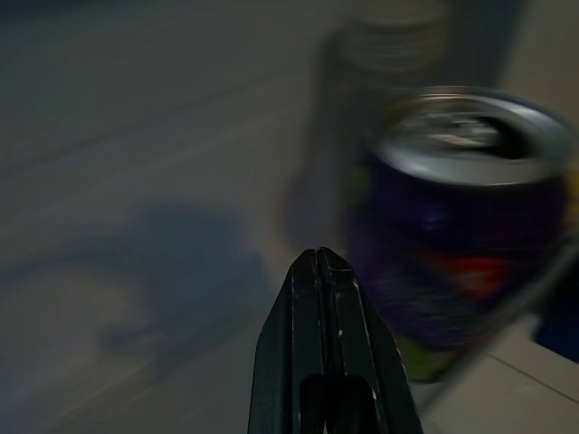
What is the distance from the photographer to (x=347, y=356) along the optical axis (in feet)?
0.218

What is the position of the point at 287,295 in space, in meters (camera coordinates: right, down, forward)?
(-0.001, 0.018, 0.082)

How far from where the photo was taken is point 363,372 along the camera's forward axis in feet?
0.211

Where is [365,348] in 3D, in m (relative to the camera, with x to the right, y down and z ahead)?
(0.014, 0.025, 0.069)

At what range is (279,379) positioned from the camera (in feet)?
0.216

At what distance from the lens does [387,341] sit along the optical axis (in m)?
0.074

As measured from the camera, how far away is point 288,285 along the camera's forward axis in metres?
0.085

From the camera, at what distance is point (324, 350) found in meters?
0.069

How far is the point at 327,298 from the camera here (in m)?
0.080

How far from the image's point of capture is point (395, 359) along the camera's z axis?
0.232 ft

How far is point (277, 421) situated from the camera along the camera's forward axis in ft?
0.202
